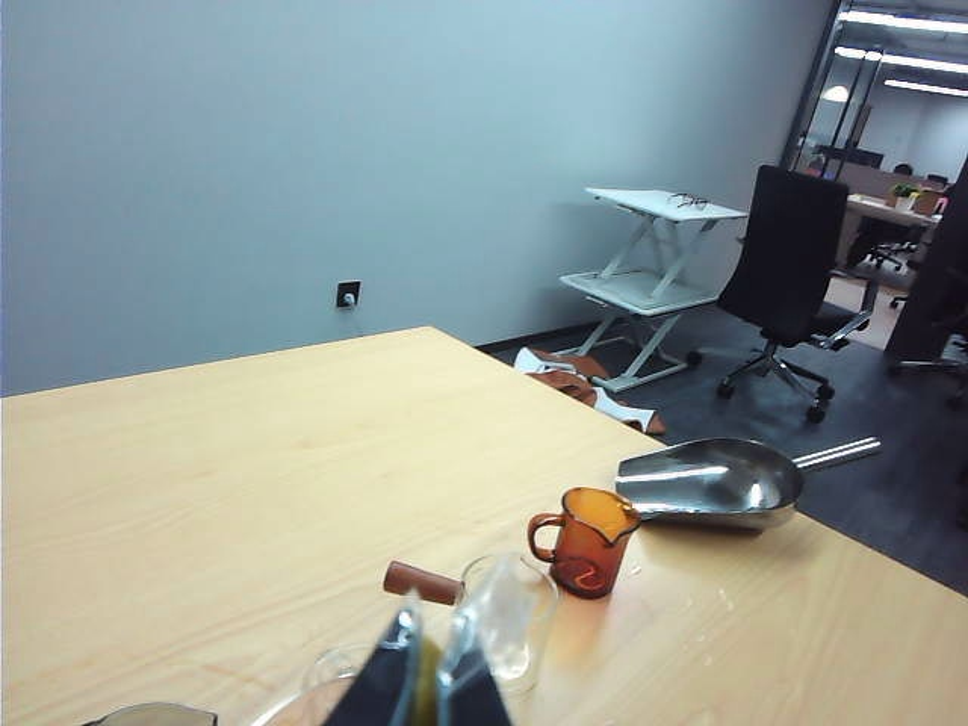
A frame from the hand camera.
Input: Does nudging the brown handle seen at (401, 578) on its right side, as the camera sees it, move it farther or closer, relative to the cup?
Output: Farther.
Input: If the image were flipped left-to-right, on which side of the brown handle would the cup be, left or right?
Output: Left.
